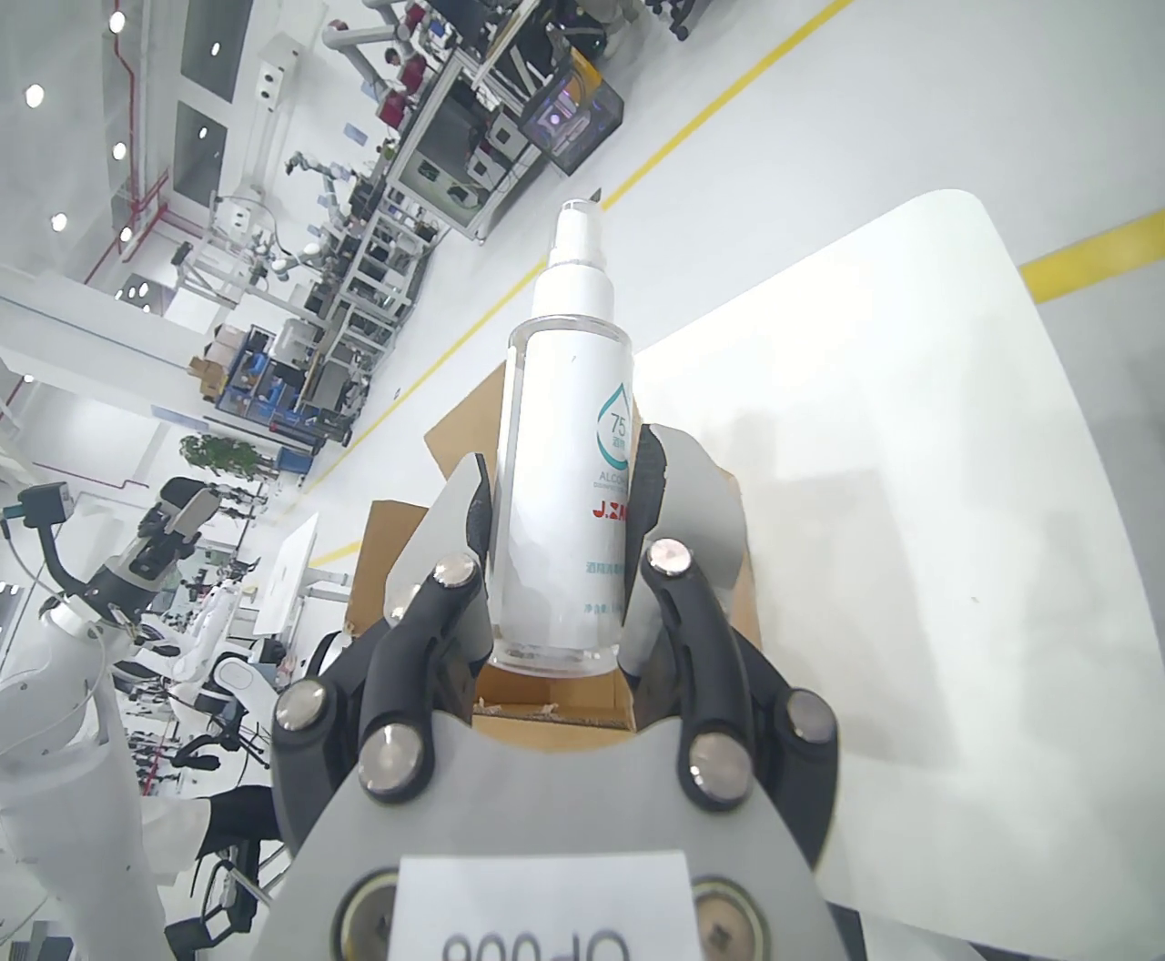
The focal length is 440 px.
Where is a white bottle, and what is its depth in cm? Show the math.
Pixel: (564, 441)
Edge pixels: (500, 435), (631, 441)
Size in pixels = √((631 − 500)² + (441 − 435)²) = 131 px
True size ≈ 3.5 cm
Depth = focal length × true size / size in pixels = 440 × 3.5 / 131 = 11.8 cm
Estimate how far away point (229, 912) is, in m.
1.72
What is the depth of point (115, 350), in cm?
526.1
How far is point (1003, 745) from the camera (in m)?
0.24
